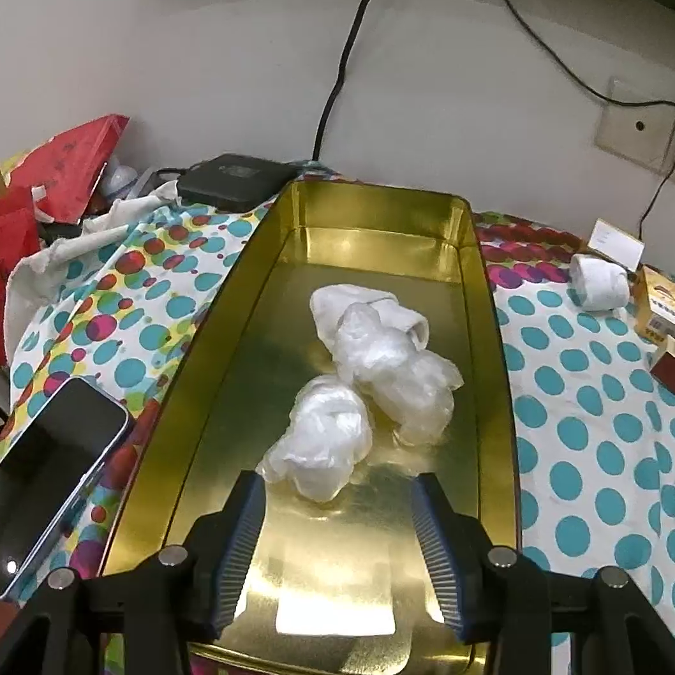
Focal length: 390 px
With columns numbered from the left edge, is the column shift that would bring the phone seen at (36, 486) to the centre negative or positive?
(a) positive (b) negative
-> (a)
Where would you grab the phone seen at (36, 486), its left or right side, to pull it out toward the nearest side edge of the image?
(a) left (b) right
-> (a)
